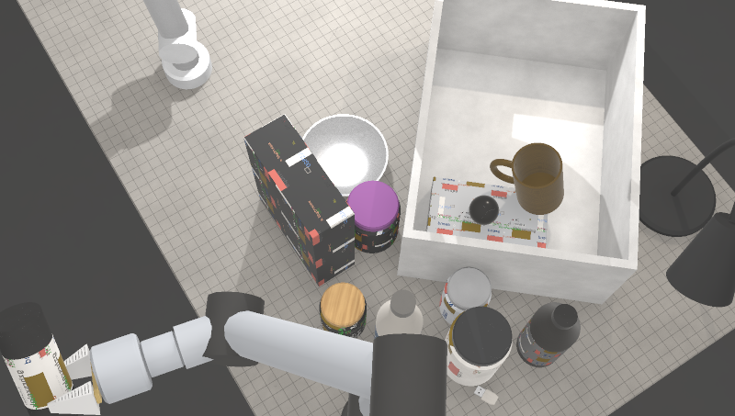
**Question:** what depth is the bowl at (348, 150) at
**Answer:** 1.35 m.

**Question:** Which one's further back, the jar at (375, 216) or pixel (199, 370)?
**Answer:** Pixel (199, 370).

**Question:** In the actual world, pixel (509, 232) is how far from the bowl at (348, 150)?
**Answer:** 0.28 m.

